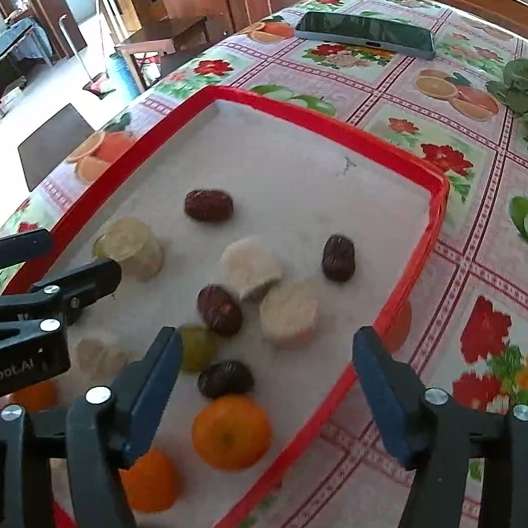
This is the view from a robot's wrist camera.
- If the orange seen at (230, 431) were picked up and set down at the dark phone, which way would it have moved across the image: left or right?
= right
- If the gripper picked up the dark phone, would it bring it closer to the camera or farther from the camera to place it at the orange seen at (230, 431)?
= closer
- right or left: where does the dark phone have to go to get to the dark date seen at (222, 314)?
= left
